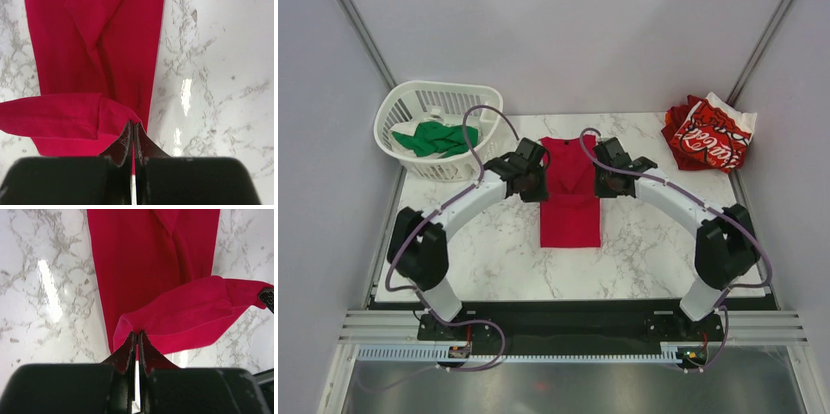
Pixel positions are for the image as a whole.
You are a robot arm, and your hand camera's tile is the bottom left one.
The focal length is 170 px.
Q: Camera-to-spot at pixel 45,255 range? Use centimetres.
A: 20.0 cm
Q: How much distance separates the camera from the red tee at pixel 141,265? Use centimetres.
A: 23.2 cm
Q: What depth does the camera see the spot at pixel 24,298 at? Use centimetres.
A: 21.1 cm
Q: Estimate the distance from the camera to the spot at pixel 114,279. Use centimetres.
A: 23.0 cm
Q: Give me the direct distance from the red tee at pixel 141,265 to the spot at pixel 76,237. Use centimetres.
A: 8.9 cm
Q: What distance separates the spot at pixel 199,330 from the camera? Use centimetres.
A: 24.5 cm
